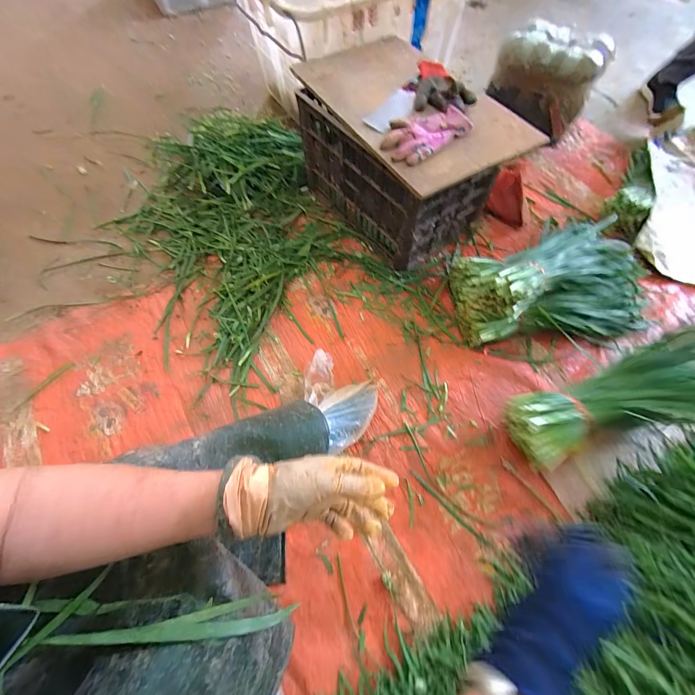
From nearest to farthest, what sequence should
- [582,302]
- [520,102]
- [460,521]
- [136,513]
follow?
[136,513]
[460,521]
[582,302]
[520,102]

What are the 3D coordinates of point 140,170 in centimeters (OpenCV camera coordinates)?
(-70.8, -60.8, 107.4)

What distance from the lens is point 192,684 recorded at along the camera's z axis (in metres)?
0.281

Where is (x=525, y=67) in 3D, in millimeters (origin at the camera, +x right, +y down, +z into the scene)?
(569, -897, 1002)

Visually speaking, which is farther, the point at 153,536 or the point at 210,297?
the point at 210,297

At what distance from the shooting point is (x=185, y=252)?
3.023ft

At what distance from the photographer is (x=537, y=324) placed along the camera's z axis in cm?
74.9

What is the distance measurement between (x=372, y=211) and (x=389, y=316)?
11.38 inches

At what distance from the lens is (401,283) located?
863 millimetres

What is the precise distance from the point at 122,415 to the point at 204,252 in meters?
0.484

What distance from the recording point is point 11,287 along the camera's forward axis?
876 mm

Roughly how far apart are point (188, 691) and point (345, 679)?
1.223 ft

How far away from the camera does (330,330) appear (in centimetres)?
82.0

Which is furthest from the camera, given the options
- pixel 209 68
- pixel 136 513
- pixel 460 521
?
pixel 209 68

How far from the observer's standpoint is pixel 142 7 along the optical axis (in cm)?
174.2

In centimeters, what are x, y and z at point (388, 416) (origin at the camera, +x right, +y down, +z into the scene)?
(9.4, 15.7, 71.4)

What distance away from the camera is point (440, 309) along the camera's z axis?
0.837 metres

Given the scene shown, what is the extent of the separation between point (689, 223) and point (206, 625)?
4.951ft

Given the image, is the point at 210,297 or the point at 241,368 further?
the point at 210,297

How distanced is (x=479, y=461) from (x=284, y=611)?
48.9 centimetres

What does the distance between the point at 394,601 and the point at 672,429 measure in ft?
2.302

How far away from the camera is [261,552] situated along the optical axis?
599 mm
